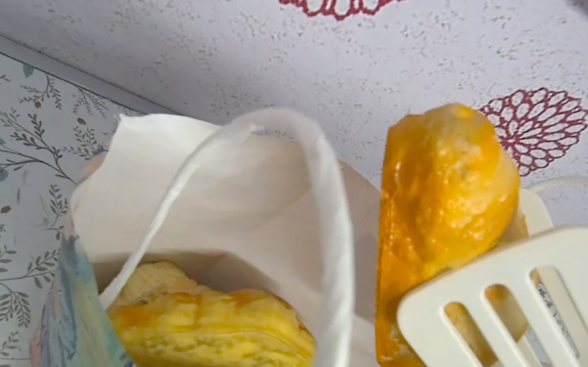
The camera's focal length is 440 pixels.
Along the camera's viewing axis, how much farther is point x=295, y=107 than point x=13, y=122? A rough figure will do. by 152 mm
Length of the straight line joining point x=295, y=107 and point x=13, y=122? A rough figure will do. My estimate is 312 mm.
What's the z-distance of point x=342, y=109 from the camera? A rough figure will do. About 567 mm from the camera.
